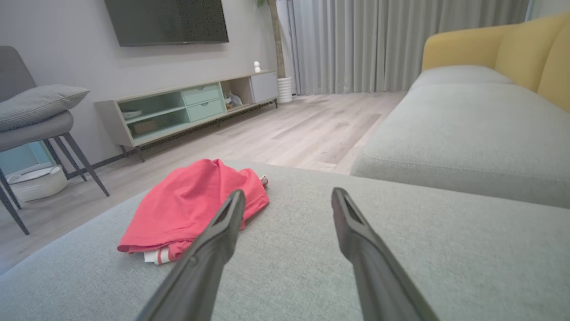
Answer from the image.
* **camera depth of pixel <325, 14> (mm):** 3172
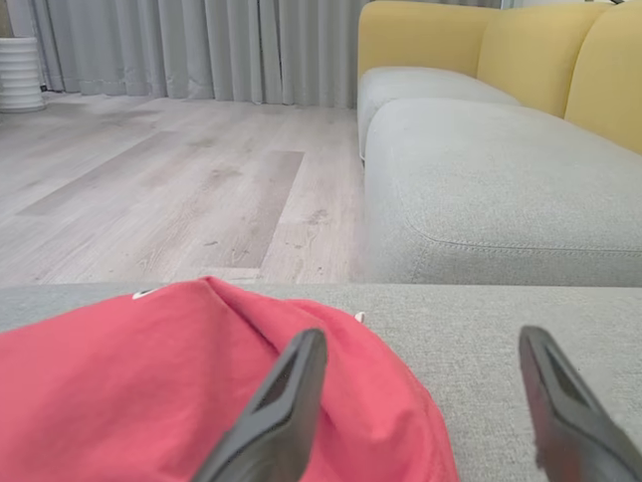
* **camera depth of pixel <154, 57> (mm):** 3520
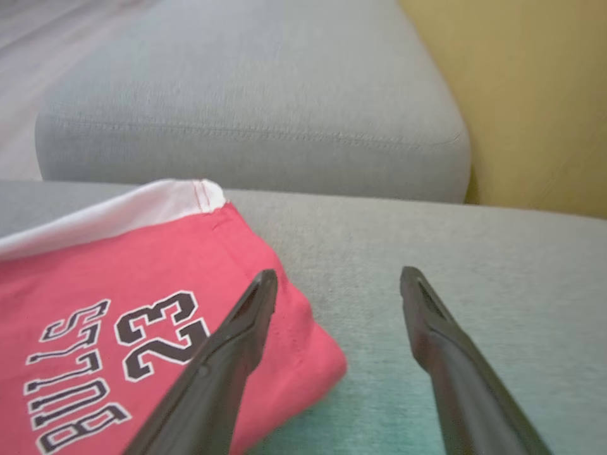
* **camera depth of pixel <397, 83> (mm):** 372
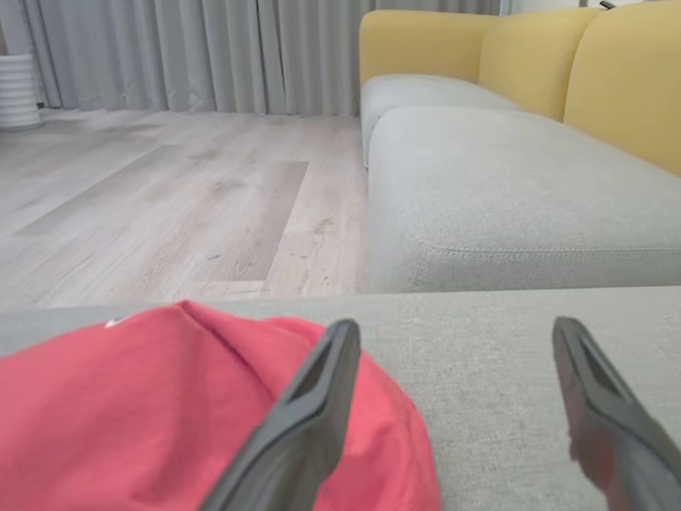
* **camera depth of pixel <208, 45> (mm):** 3418
